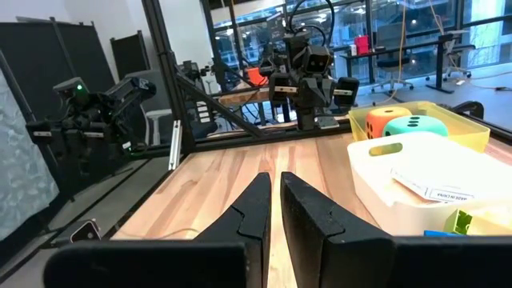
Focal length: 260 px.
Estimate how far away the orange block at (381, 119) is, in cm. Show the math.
Real size: about 8.6 cm
Endpoints: (366, 130), (399, 106)
Size in pixels = sqrt((399 - 366)^2 + (130 - 106)^2) = 41 px
Distance = focal length * real size / size in pixels = 260 * 8.6 / 41 = 54.5 cm
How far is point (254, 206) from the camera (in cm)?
7.3
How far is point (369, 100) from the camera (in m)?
4.108
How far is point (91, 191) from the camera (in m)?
2.865
